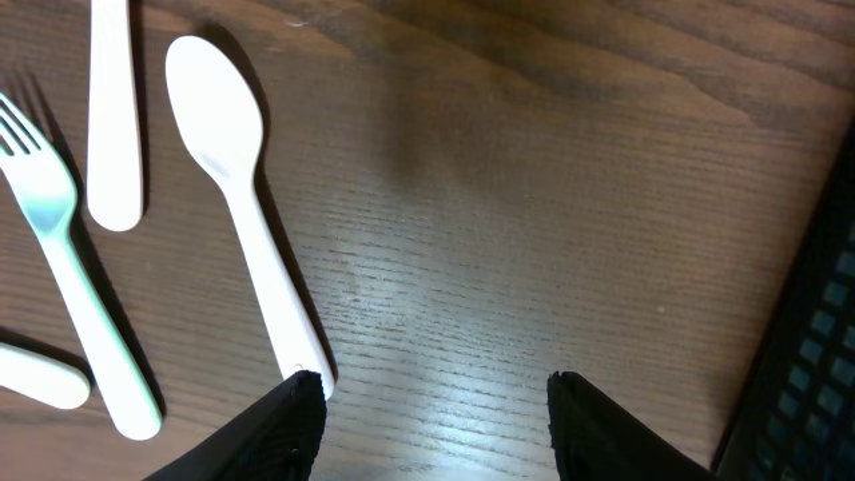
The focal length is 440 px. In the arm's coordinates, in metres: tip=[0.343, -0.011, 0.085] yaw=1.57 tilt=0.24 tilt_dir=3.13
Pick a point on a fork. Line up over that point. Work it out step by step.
Fork: pixel (34, 167)
Going straight down, the gripper lands at: (428, 270)
Offset right in the picture ≈ -0.162 m
Offset up in the picture ≈ 0.043 m
Picture right, in the arm's axes = (cos(yaw), sin(yaw)) = (cos(1.57), sin(1.57)) = (0.001, 1.000)
Picture up, in the arm's axes = (-sin(yaw), cos(yaw)) = (-1.000, 0.001)
Move = offset right × picture right + offset up × picture up = -0.162 × (0.001, 1.000) + 0.043 × (-1.000, 0.001) = (-0.043, -0.162) m
Target = tip + move = (0.343, -0.011) + (-0.043, -0.162) = (0.300, -0.173) m
Length of the move = √((-0.043)² + (-0.162)²) = 0.168 m
Lined up before moving (within 0.02 m)? 0.168 ≥ 0.02, so no
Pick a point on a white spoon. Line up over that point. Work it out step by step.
White spoon: pixel (36, 376)
Going straight down, the gripper lands at: (428, 270)
Offset right in the picture ≈ -0.181 m
Offset up in the picture ≈ -0.053 m
Picture right, in the arm's axes = (cos(yaw), sin(yaw)) = (cos(1.57), sin(1.57)) = (0.001, 1.000)
Picture up, in the arm's axes = (-sin(yaw), cos(yaw)) = (-1.000, 0.001)
Move = offset right × picture right + offset up × picture up = -0.181 × (0.001, 1.000) + (-0.053) × (-1.000, 0.001) = (0.053, -0.181) m
Target = tip + move = (0.343, -0.011) + (0.053, -0.181) = (0.396, -0.192) m
Length of the move = √(0.053² + (-0.181)²) = 0.189 m
Lined up before moving (within 0.02 m)? 0.189 ≥ 0.02, so no
